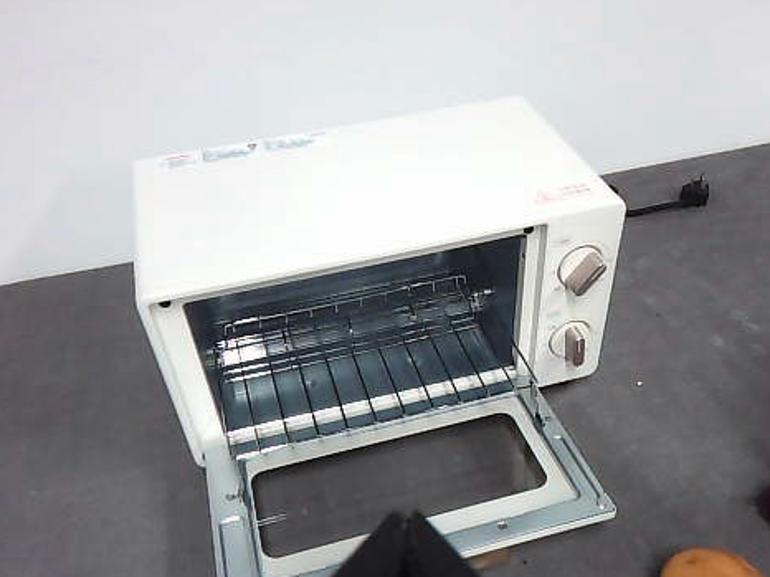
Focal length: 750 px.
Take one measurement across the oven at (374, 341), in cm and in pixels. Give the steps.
Real span: about 35.4 cm
Edge pixels: (171, 395), (612, 278)
Span in pixels = sqrt((612 - 171)^2 + (395 - 278)^2) = 456 px
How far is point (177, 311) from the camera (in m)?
0.517
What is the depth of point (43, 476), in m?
0.656
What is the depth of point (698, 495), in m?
0.612
